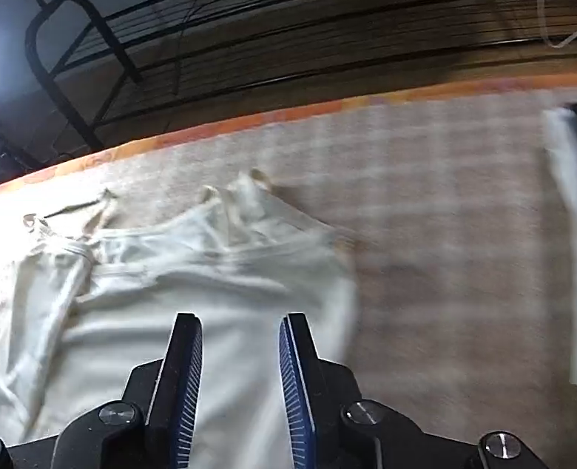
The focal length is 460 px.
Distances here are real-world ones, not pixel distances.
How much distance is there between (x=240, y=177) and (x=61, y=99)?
2.775 ft

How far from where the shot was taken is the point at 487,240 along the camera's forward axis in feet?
0.831

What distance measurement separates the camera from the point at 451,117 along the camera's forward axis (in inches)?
12.73

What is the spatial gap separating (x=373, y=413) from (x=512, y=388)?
0.530 feet

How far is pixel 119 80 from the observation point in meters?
1.216

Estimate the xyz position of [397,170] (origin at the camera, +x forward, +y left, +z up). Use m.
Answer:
(0.309, -0.076, 0.044)

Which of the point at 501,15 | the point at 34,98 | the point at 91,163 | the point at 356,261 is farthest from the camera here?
the point at 34,98

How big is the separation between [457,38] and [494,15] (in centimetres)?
14.1

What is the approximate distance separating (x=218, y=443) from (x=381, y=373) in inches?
3.74

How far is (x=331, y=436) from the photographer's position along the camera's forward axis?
7.6 centimetres

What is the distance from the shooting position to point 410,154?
314 millimetres

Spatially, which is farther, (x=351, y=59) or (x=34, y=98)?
(x=34, y=98)

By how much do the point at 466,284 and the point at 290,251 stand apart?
113mm

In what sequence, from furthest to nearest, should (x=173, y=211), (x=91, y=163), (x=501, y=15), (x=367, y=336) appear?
(x=501, y=15) > (x=91, y=163) > (x=173, y=211) > (x=367, y=336)

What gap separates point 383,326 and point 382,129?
16.3 cm

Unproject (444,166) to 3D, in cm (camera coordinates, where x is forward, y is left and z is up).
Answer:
(29.8, -10.8, 4.5)

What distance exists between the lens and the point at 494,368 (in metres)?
0.209

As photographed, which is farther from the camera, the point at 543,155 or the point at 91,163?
the point at 91,163

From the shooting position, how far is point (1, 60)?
1.447m

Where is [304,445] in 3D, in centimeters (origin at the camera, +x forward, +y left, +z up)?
(7.8, -0.4, -3.9)

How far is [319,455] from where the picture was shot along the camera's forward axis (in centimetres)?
7.3

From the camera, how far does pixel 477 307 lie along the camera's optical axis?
0.760 ft

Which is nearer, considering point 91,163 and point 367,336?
point 367,336
